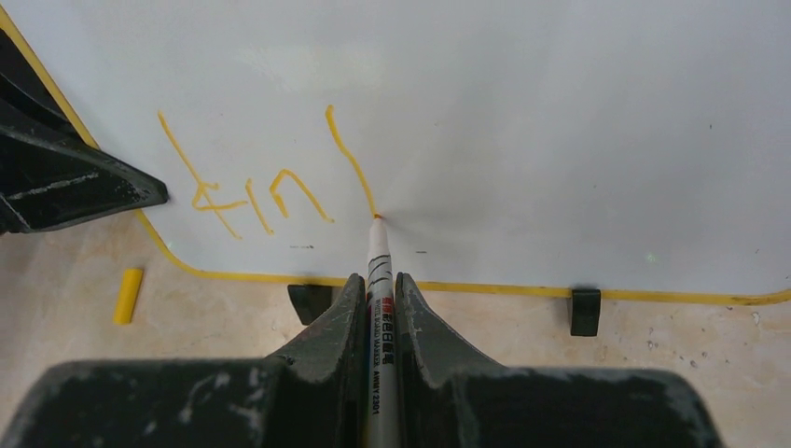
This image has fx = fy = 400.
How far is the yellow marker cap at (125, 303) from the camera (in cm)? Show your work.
Actual size: about 4.2 cm
Opposite edges: (120, 324), (134, 269)
Apparent size = sqrt((134 - 120)^2 + (324 - 269)^2) = 57 px
Depth = focal length * actual size / apparent size = 400 * 4.2 / 57 = 29.5 cm
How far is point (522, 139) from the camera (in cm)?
15.9
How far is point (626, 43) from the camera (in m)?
0.13
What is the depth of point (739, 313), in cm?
21.0
